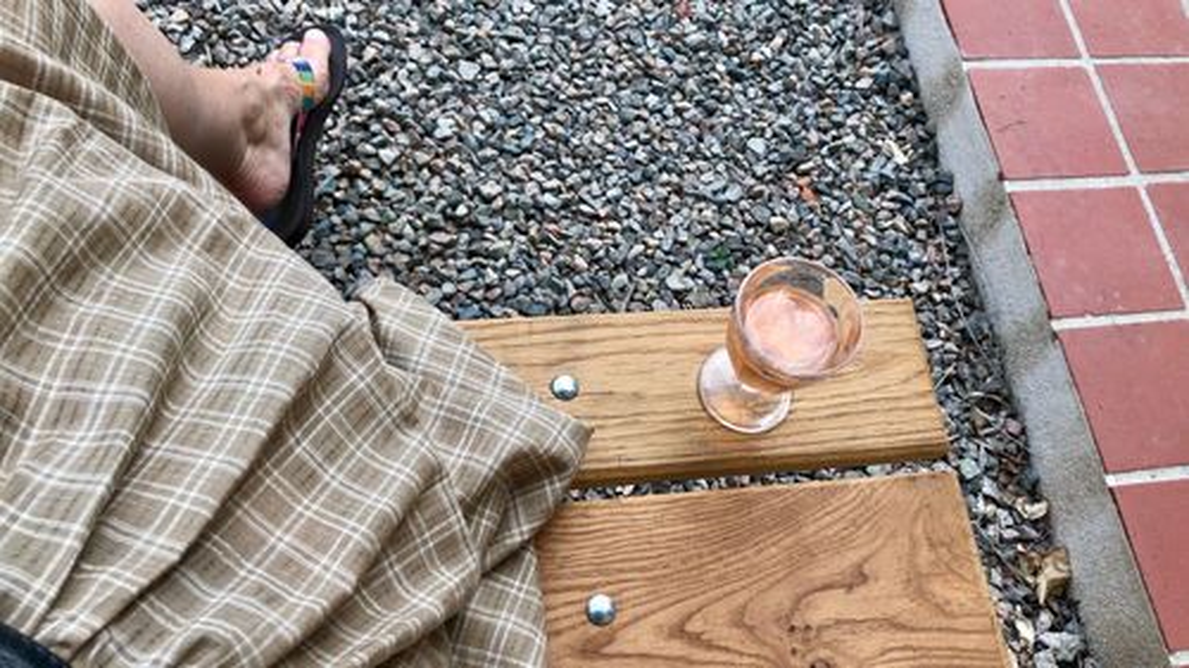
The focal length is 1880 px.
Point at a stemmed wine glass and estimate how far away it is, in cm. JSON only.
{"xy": [778, 343], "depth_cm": 138.3}
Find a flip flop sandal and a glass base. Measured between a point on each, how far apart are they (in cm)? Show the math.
Flip flop sandal: pixel (307, 139), depth ≈ 190.3 cm
Glass base: pixel (738, 398), depth ≈ 141.7 cm
Offset in the image plane ≈ 46.8 cm
Depth offset = 190.3 − 141.7 = 48.6 cm
Distance = √(offset in the image plane² + depth offset²) = √(46.8² + 48.6²) = 67.5 cm
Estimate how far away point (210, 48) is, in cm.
204.3
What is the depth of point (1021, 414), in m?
1.93
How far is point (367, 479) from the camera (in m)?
1.21
